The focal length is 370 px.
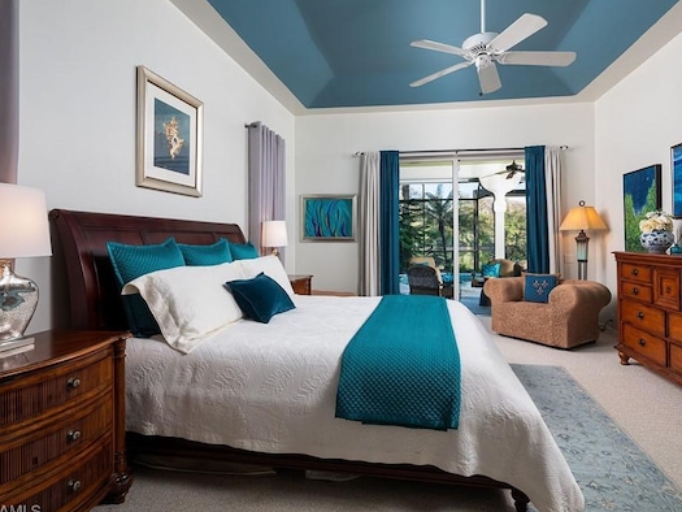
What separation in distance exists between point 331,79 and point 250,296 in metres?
3.26

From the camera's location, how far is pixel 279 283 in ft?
9.13

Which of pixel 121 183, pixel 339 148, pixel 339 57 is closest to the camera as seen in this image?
pixel 121 183

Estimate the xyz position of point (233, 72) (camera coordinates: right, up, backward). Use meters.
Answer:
(-1.05, 1.82, -3.67)

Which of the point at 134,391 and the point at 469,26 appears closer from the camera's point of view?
the point at 134,391

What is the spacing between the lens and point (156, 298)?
6.24 ft

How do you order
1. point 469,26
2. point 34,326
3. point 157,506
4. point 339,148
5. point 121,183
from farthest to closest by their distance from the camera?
point 339,148 → point 469,26 → point 121,183 → point 34,326 → point 157,506

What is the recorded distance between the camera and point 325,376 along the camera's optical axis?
1.60 meters

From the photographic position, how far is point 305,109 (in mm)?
5044

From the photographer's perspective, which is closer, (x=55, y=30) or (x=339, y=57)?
(x=55, y=30)

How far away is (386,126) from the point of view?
16.6 ft

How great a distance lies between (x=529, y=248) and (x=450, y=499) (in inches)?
152

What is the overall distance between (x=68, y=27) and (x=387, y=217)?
375cm

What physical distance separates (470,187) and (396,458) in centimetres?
439

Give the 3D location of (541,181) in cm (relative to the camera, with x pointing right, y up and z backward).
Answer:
(264, 98, -460)

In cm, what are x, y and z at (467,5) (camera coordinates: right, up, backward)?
(109, 215, -303)

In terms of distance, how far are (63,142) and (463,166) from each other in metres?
4.51

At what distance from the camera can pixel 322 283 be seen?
5334 millimetres

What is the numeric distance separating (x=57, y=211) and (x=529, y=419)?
2451 mm

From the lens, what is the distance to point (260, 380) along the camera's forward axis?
1654 mm

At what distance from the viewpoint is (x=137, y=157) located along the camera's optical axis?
2551mm

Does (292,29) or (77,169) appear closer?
(77,169)

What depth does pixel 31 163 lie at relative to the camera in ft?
6.31
